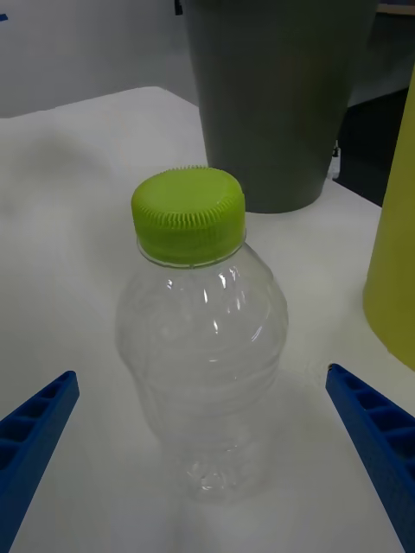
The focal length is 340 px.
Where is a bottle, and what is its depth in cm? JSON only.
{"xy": [202, 334], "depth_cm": 31.2}
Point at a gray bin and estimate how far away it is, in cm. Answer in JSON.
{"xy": [272, 98], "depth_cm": 33.3}
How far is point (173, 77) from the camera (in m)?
1.78
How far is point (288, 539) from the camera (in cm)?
20.0
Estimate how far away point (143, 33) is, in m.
1.58
